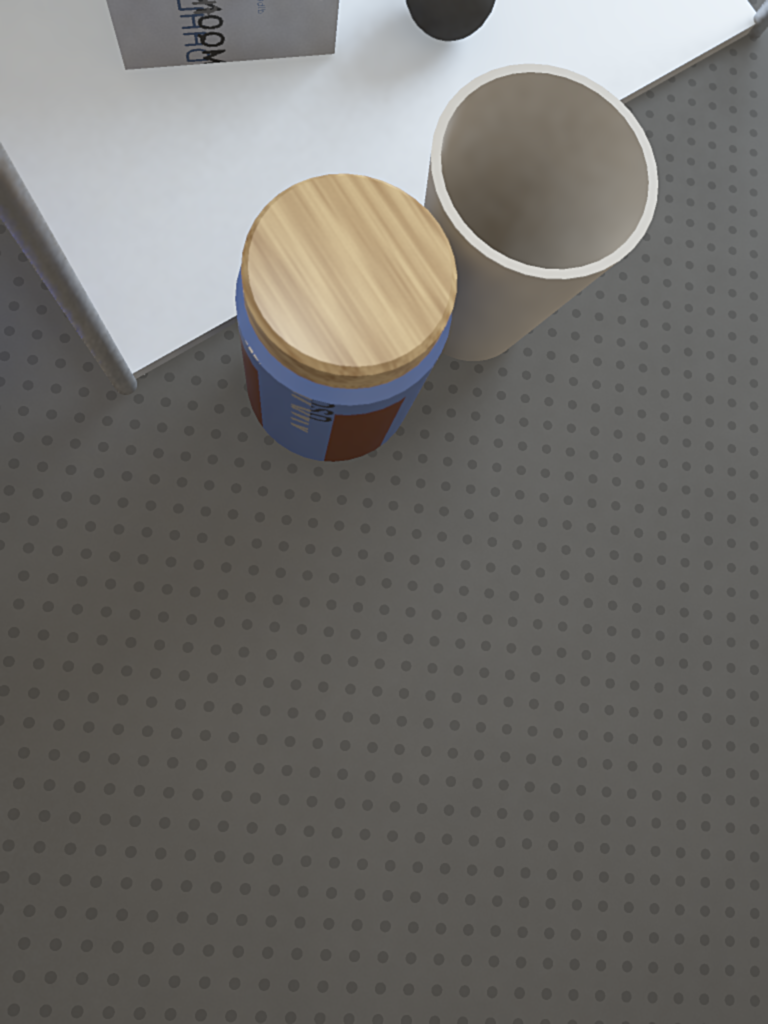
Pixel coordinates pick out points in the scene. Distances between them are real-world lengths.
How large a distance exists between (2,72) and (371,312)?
0.216 metres

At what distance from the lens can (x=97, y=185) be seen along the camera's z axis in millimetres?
298

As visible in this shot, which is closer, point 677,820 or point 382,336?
point 382,336

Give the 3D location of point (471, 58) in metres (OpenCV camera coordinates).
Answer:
(0.039, -0.202, 0.331)

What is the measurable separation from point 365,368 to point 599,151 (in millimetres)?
119

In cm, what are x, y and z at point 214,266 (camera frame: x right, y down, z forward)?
(-6.8, -9.9, 29.9)

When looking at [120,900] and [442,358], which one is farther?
[442,358]

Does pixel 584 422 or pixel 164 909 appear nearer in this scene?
pixel 164 909

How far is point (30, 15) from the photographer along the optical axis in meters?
0.306

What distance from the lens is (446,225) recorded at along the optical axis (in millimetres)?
223

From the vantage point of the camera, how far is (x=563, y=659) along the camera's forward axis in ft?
0.978

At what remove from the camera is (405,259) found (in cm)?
20.9

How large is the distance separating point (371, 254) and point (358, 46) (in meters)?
0.175

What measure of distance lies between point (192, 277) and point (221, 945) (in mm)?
251

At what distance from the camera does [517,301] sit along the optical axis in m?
0.240

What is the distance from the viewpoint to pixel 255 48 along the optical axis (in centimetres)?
30.9

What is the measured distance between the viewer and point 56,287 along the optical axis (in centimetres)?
20.2
